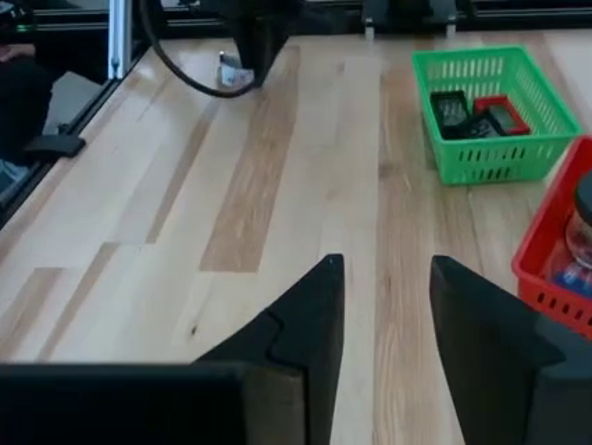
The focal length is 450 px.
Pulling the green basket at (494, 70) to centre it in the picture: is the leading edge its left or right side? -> left
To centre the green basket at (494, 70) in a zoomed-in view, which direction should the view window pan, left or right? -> right
